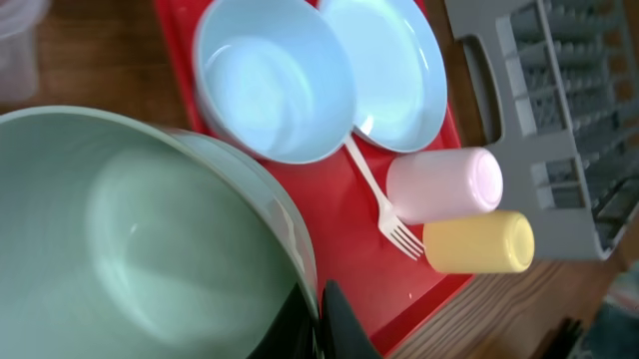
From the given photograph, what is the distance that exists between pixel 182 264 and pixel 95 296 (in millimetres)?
32

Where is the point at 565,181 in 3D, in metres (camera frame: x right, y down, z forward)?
(0.292, 0.002, 0.382)

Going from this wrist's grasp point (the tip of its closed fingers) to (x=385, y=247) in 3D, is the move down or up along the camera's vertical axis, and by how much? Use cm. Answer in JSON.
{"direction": "down", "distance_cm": 3.0}

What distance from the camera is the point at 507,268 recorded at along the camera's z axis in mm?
293

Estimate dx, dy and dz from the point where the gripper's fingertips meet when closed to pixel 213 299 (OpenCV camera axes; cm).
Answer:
(-4.2, 1.4, 3.4)

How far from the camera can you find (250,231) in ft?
0.389

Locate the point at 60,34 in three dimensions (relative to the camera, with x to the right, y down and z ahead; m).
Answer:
(-0.146, -0.082, 0.180)

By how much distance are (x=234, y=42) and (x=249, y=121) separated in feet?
0.186

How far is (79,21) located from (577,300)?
77.8 centimetres

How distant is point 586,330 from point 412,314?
0.502 m

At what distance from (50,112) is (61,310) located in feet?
0.232

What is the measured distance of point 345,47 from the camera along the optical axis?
30.3cm

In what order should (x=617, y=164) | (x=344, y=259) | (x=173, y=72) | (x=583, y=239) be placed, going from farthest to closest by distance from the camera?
(x=617, y=164) > (x=583, y=239) > (x=344, y=259) > (x=173, y=72)

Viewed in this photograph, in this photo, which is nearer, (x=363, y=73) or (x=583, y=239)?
(x=363, y=73)

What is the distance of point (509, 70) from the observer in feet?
1.305

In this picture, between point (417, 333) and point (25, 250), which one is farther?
point (417, 333)

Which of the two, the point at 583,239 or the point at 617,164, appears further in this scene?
the point at 617,164

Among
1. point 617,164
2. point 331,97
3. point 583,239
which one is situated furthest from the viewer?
point 617,164

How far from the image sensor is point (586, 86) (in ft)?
1.702

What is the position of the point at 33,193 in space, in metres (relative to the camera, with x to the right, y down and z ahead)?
(-0.090, 0.004, 0.101)

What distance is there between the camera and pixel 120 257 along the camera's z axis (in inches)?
4.83

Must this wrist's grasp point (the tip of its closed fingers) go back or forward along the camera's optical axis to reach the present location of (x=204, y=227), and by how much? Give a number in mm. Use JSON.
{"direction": "forward", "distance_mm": 27}

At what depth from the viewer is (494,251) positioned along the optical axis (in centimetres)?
29.0

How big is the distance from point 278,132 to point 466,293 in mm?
298

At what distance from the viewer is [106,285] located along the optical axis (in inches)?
4.77

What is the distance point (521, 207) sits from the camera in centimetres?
42.4

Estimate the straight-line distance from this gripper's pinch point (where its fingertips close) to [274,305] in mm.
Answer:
35
